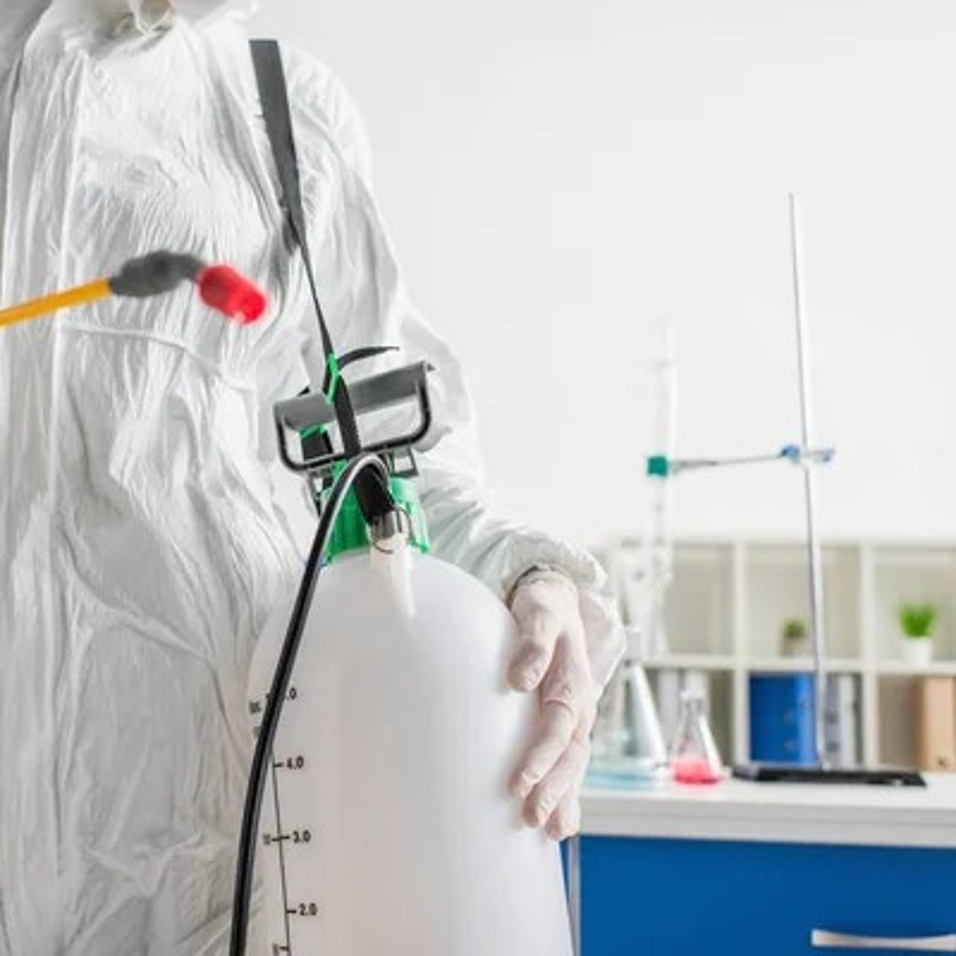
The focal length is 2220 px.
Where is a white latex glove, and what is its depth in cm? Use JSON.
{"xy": [558, 696], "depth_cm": 134.7}
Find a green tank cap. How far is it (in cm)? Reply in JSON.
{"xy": [359, 526], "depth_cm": 134.5}
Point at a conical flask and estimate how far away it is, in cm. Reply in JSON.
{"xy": [627, 732], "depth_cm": 269.1}
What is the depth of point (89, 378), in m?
1.413
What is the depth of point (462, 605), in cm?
133.3
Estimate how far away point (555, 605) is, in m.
1.363
